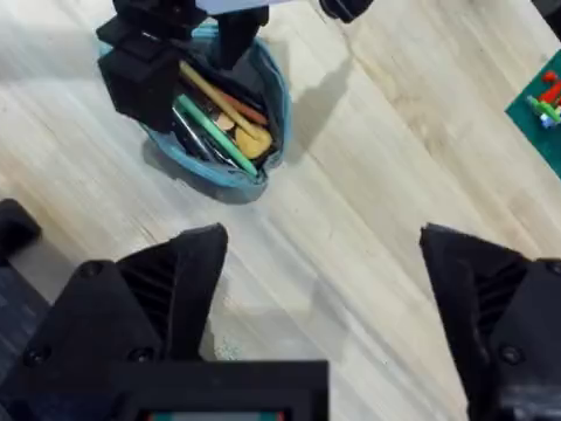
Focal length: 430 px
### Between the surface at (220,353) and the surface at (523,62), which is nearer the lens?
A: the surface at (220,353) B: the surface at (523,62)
A

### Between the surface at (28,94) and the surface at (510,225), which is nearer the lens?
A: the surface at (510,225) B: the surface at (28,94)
B

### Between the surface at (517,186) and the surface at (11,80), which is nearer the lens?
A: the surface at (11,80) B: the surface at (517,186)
A

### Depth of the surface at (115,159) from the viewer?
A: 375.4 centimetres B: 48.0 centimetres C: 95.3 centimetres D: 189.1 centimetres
B

